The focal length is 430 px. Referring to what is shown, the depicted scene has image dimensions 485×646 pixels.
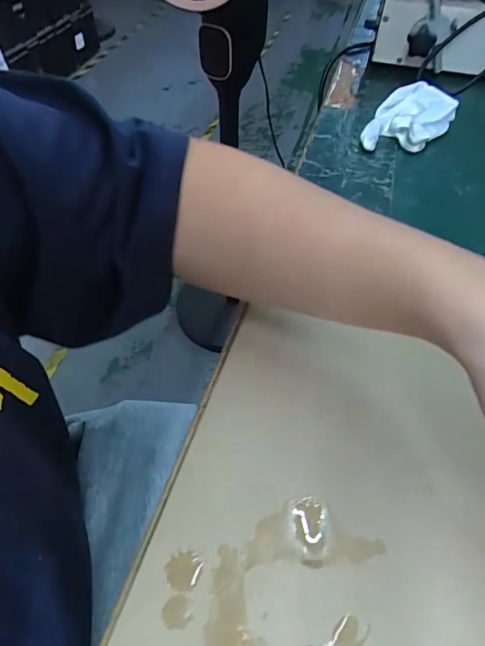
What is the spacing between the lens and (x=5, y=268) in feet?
0.678

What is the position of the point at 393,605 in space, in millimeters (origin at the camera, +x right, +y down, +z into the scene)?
(68, 128, 195)

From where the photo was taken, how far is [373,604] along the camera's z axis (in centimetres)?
19.5

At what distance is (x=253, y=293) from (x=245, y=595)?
0.150m

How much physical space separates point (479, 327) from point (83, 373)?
1.124 meters

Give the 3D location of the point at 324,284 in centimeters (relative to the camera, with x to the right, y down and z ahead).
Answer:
(4.1, -1.9, 21.6)

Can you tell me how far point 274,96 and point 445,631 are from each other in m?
2.417

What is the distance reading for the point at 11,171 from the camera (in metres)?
0.187

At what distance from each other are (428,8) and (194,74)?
2167 millimetres

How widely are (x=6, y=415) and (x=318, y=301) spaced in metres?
0.175

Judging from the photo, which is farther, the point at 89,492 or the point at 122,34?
the point at 122,34

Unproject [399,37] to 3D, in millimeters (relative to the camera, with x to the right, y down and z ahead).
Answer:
(193, -349, 528)

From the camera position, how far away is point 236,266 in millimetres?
241

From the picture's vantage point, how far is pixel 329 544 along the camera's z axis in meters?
0.211

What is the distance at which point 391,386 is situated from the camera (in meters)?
0.259

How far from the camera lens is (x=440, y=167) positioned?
42.9cm

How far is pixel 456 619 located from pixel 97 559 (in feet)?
0.940

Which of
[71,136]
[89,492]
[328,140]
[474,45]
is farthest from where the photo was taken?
[474,45]

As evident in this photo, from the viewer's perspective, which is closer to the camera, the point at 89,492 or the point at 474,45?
the point at 89,492

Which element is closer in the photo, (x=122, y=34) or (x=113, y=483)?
(x=113, y=483)

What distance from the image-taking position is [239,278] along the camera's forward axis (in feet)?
0.803

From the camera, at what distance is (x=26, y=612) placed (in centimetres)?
25.3

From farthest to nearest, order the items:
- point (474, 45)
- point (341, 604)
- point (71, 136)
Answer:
point (474, 45), point (71, 136), point (341, 604)
